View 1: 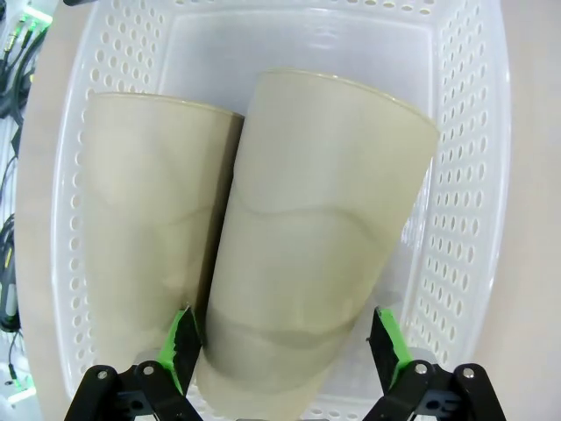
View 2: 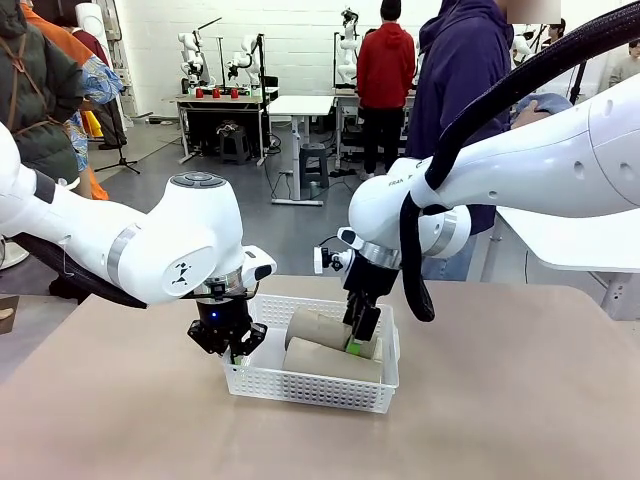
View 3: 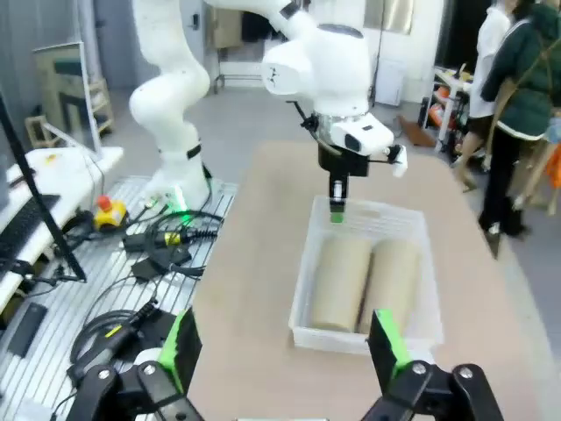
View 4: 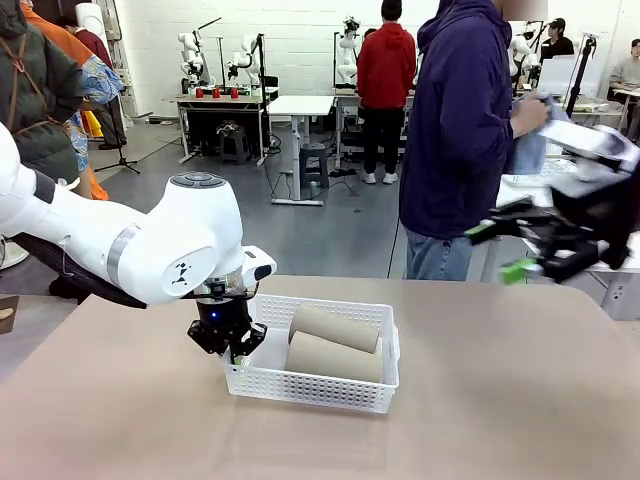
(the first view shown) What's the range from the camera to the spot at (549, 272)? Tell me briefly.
Somewhere near 16.2 cm.
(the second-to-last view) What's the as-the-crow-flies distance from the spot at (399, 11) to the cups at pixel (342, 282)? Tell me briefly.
~384.6 cm
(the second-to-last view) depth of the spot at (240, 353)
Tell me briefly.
Looks like 43.7 cm.
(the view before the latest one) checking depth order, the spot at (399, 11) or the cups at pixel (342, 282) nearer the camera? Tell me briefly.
That would be the cups at pixel (342, 282).
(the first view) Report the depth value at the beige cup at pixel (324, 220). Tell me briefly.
Its depth is about 10.3 cm.
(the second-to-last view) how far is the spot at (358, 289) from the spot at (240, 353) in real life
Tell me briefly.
Roughly 19.5 cm in a straight line.
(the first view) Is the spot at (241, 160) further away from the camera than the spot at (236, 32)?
No.
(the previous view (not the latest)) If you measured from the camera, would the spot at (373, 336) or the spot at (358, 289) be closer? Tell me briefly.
Looks like the spot at (373, 336).
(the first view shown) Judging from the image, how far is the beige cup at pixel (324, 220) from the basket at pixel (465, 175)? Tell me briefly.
Roughly 8.0 cm in a straight line.
